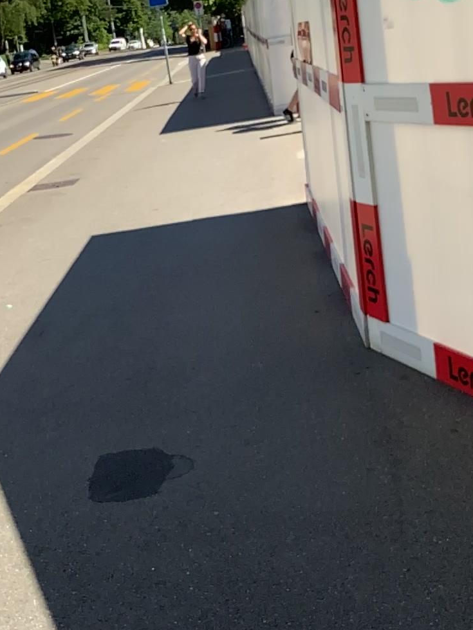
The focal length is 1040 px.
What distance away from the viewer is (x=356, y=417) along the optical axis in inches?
149

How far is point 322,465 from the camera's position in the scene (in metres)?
3.43

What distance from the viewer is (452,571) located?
2708 millimetres

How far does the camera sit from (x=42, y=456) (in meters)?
3.78

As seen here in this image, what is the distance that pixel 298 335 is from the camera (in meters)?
4.81

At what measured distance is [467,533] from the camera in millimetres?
2883

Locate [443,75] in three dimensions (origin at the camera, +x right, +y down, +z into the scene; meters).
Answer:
(0.70, -0.81, 3.51)

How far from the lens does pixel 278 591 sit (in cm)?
273

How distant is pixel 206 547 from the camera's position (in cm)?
299

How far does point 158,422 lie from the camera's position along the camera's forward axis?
13.0 ft

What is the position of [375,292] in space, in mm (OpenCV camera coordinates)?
(592, -100, 4474)

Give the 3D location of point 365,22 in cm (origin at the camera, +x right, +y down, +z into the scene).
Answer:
(50, -113, 397)
